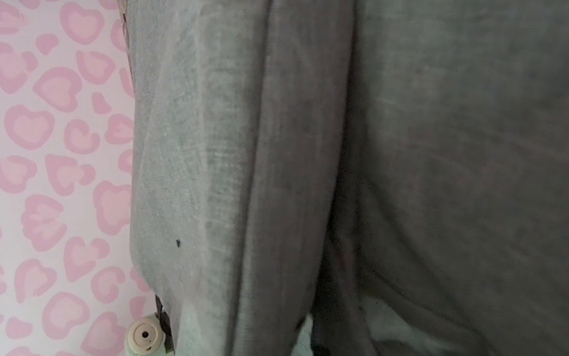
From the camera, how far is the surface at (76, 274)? 583 mm
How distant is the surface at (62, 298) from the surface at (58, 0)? 475 mm
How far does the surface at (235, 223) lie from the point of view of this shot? 76 mm
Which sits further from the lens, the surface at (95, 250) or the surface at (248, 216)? The surface at (95, 250)
